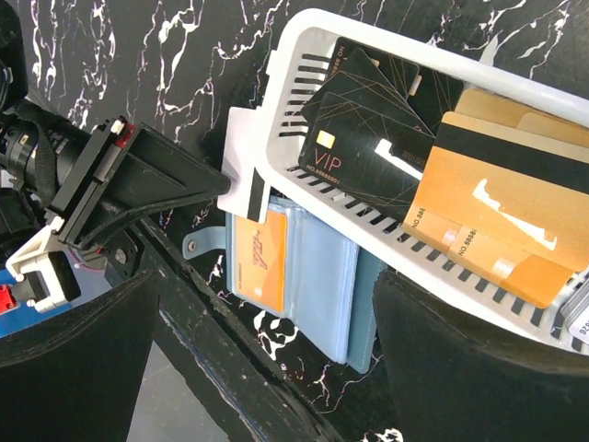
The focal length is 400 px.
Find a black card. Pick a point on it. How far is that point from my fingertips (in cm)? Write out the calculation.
Where the fingertips would meet: at (265, 276), depth ≈ 14.9 cm
Black card: at (354, 135), depth ≈ 24.2 cm
Ahead = object depth − fingertip depth = 24.2 − 14.9 = 9.3 cm
Right of the fingertips ≈ 5.3 cm
Down from the fingertips ≈ -7.3 cm
Total distance = √(ahead² + right² + down²) = √(9.3² + 5.3² + (-7.3)²) = 13.0 cm
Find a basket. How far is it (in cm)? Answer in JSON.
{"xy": [297, 62], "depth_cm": 24.1}
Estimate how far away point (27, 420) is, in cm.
6.8
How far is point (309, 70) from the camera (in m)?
0.249
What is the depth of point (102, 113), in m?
0.453
